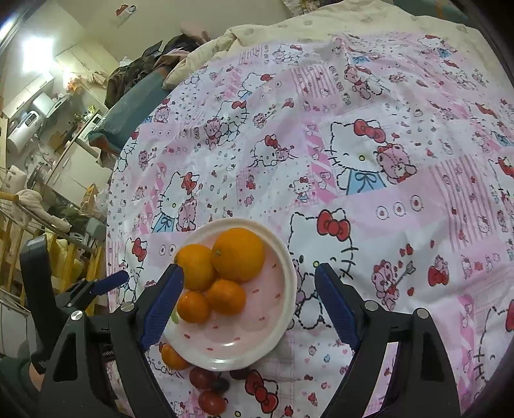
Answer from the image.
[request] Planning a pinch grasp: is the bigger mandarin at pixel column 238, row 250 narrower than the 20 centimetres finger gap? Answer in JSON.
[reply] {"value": true}
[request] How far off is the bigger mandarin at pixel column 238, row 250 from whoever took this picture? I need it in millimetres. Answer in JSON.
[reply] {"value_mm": 210}
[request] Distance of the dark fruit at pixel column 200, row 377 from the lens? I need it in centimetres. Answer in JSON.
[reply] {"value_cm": 17.3}
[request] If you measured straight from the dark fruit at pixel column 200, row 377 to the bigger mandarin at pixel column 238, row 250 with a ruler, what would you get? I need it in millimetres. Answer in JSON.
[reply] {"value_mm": 170}
